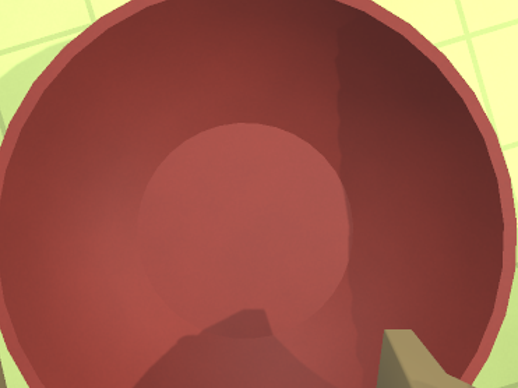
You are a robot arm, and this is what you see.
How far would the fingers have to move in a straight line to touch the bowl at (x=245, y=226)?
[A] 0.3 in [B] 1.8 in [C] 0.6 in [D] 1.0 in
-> [B] 1.8 in
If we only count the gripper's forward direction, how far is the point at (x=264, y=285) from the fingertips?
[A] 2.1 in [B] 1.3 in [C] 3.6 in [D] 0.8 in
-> [B] 1.3 in
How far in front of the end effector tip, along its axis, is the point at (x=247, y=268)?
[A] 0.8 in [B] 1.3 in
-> [B] 1.3 in
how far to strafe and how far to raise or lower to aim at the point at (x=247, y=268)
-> right by 0.6 in, up by 0.3 in
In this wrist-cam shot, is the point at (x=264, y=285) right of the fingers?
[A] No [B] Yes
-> [B] Yes
